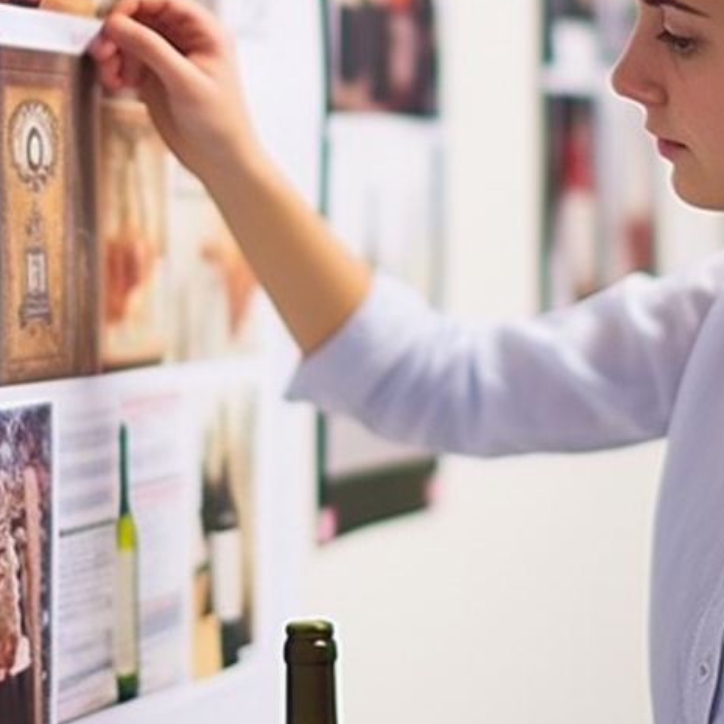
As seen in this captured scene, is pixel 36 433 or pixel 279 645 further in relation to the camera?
pixel 279 645

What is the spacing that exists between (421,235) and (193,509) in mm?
604

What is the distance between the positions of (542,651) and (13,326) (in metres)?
1.26

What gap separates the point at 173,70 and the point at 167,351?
0.68 feet

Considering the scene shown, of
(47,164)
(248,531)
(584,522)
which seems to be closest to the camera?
(47,164)

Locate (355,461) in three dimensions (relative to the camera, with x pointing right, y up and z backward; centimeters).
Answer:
(-1, -9, -209)

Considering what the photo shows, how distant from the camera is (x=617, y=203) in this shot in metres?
2.94

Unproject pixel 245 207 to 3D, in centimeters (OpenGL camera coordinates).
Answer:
(-8, 11, -171)

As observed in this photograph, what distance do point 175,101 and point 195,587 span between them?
1.17 ft

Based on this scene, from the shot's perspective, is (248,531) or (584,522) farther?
(584,522)

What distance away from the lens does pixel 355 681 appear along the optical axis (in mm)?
2117

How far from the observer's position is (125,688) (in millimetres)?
1642

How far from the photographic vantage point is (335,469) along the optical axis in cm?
204

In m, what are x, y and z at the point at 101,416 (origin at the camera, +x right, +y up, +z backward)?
(-0.17, -0.04, -1.60)

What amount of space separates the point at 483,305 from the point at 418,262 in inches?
8.9

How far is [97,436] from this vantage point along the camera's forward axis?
1.59 m

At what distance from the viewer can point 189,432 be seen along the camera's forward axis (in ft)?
5.67

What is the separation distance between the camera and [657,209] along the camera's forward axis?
314 centimetres

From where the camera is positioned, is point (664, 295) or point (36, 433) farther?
point (664, 295)

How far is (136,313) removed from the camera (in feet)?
5.40

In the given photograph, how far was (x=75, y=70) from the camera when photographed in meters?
1.54

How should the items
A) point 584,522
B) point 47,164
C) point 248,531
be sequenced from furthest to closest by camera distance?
1. point 584,522
2. point 248,531
3. point 47,164

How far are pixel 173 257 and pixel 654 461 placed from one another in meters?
1.57
